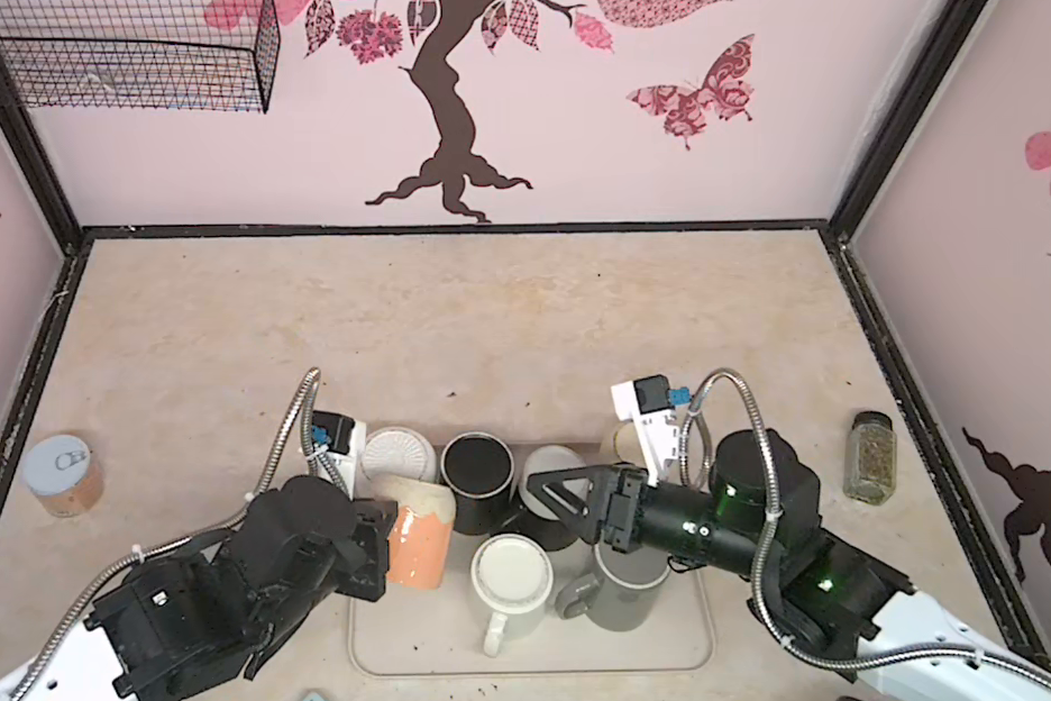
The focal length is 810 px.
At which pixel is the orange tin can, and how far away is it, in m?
(60, 471), 0.919 m
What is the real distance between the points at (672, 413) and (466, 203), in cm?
63.2
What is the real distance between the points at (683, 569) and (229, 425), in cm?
58.1
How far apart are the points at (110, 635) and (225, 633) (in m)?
0.068
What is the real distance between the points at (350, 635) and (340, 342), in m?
0.394
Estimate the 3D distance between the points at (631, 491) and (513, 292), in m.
0.540
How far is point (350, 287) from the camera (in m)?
1.171
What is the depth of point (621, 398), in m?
0.701
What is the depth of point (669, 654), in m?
0.840
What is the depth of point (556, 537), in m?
0.920
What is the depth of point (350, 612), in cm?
85.8
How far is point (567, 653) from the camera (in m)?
0.837
